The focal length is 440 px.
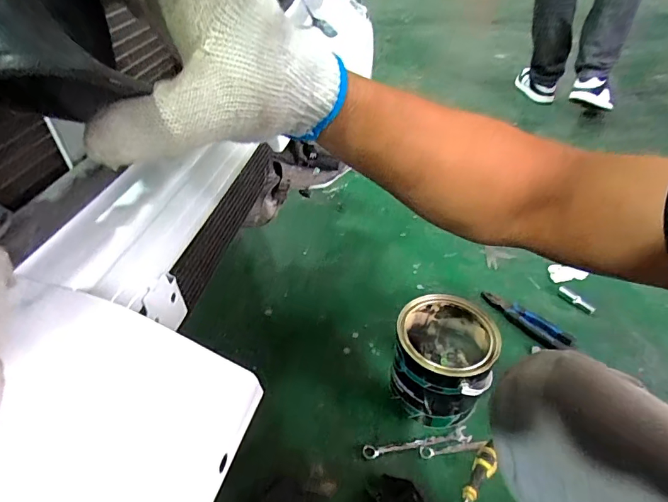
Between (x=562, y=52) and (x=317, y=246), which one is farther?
(x=562, y=52)

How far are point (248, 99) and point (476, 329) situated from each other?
67.5 centimetres

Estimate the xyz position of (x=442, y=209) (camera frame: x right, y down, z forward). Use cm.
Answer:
(7.8, -2.9, 31.4)

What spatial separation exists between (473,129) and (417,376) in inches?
17.92

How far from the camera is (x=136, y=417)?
0.644 feet

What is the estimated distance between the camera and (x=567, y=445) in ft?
1.106

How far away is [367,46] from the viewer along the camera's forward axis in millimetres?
778

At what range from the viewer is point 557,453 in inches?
13.34

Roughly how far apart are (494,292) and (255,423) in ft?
1.826

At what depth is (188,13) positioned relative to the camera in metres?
0.174

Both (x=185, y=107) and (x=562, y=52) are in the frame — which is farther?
(x=562, y=52)

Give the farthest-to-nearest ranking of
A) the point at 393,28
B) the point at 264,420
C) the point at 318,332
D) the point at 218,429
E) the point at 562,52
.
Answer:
the point at 393,28
the point at 562,52
the point at 318,332
the point at 264,420
the point at 218,429

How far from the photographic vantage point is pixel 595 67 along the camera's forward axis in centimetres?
146.0

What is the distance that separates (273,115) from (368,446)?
2.084 ft

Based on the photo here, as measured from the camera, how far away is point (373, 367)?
83.4 centimetres

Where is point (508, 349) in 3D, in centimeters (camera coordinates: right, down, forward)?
(34.2, 19.2, 86.1)

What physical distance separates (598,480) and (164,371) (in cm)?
32.3

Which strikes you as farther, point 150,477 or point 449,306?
point 449,306

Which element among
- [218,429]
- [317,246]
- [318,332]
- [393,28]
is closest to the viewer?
[218,429]

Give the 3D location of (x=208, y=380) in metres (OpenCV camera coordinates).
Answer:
(-0.061, 0.064, 0.217)

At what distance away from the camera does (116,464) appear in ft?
0.604

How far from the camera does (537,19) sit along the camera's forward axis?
1.447 m
